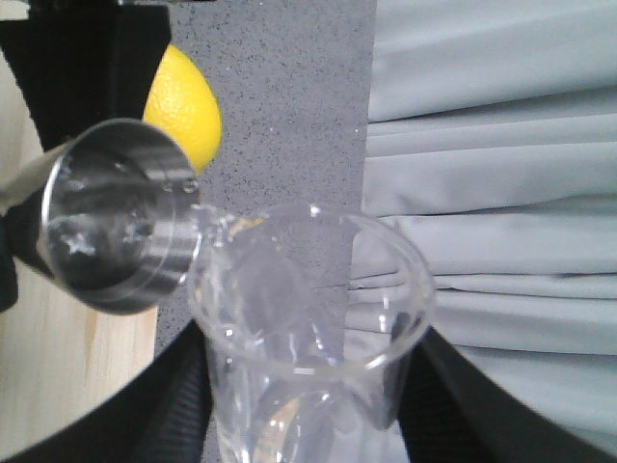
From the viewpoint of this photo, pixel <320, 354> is 12.5 centimeters away.
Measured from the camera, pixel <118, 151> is 11.3 centimeters away.
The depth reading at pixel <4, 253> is 10.6 centimeters.
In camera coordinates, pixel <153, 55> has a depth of 12.8 centimeters.
